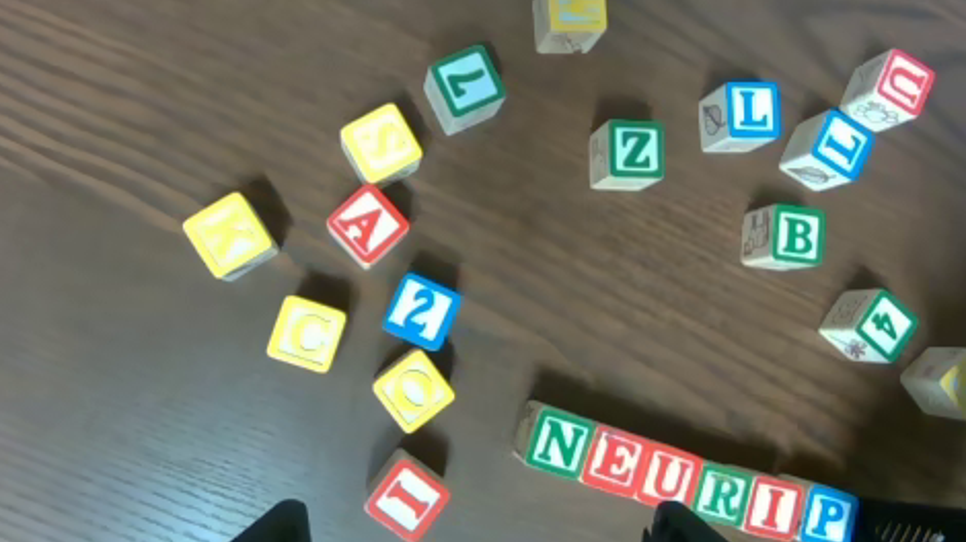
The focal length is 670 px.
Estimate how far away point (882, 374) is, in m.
0.392
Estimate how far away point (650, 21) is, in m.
0.377
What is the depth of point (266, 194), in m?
0.339
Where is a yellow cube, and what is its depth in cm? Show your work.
Pixel: (412, 389)
Edge pixels: (393, 364), (431, 415)
Size in pixels = √((431 - 393)² + (415 - 364)²) = 64 px
True size ≈ 3.0 cm
Distance = focal length × true size / size in pixels = 670 × 3.0 / 64 = 31.4 cm
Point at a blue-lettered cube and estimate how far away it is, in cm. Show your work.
Pixel: (740, 111)
Edge pixels: (699, 117), (779, 117)
Size in pixels = 779 - 699 = 80 px
True size ≈ 4.1 cm
Distance = focal length × true size / size in pixels = 670 × 4.1 / 80 = 34.3 cm
